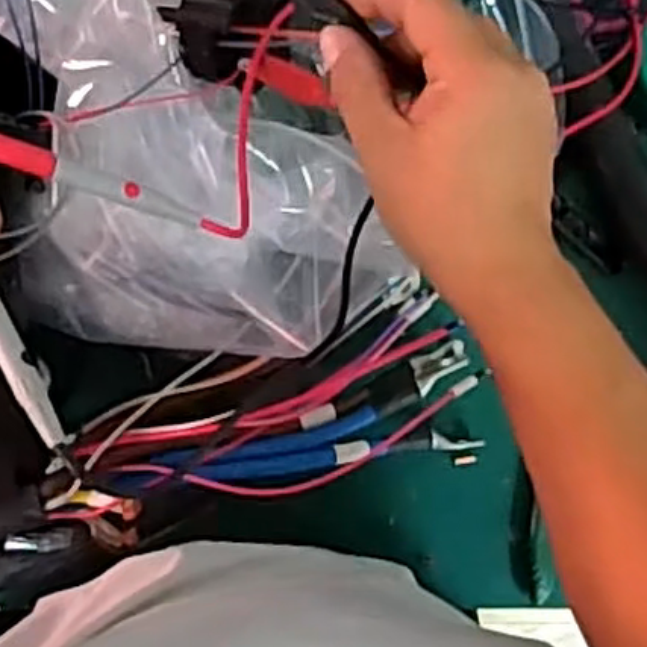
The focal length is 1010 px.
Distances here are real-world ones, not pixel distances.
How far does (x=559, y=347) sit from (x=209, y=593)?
0.602ft

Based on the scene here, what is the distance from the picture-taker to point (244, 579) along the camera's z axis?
0.441 meters

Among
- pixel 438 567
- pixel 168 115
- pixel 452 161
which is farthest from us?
pixel 438 567

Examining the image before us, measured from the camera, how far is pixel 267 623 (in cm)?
39.6

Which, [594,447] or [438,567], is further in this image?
[438,567]

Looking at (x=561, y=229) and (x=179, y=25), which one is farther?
(x=561, y=229)

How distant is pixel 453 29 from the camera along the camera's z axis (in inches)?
14.43

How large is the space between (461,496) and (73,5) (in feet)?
1.100

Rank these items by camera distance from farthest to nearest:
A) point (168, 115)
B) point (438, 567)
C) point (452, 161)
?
point (438, 567) > point (168, 115) > point (452, 161)

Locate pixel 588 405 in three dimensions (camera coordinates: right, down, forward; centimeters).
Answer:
(9.7, 3.0, 36.8)

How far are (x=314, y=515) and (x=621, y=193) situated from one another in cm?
25.6

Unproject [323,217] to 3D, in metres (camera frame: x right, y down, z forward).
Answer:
(0.000, -0.047, 0.450)

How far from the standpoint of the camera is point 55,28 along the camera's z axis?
19.13 inches

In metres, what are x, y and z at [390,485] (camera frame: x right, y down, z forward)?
(0.039, 0.094, 0.583)

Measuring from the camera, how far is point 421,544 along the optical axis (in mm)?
580

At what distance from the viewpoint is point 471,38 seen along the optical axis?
1.199 feet

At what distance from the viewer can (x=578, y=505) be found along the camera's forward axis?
38.0 centimetres

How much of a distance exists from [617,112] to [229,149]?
25.9 cm

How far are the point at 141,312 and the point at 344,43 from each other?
0.193m

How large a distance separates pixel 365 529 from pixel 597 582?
0.219 m

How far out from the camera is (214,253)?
0.459 metres

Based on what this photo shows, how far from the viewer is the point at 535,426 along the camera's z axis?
387 millimetres

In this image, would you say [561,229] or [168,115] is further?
[561,229]
